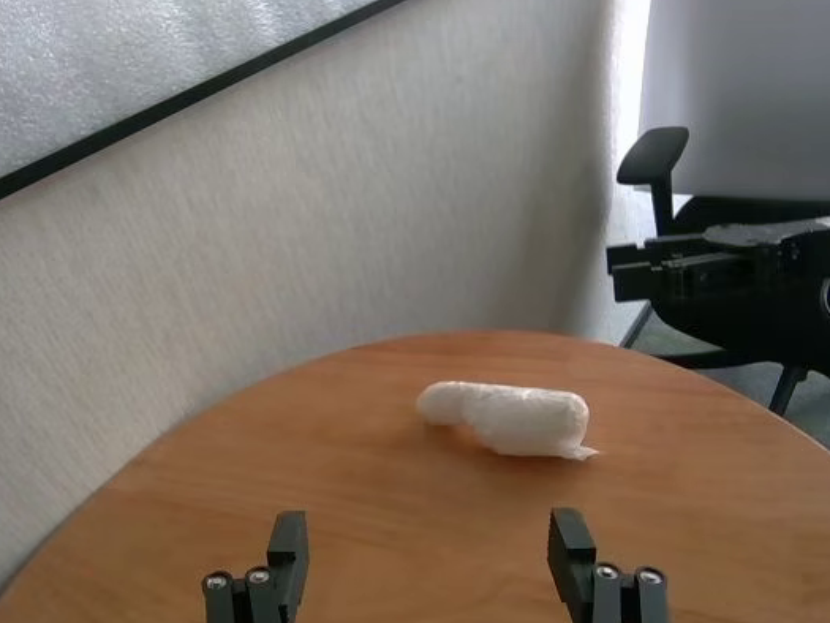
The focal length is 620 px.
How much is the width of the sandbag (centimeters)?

4.7

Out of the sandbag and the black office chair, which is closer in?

sandbag

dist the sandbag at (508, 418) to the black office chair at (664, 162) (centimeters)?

88.8

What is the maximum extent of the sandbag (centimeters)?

12.5

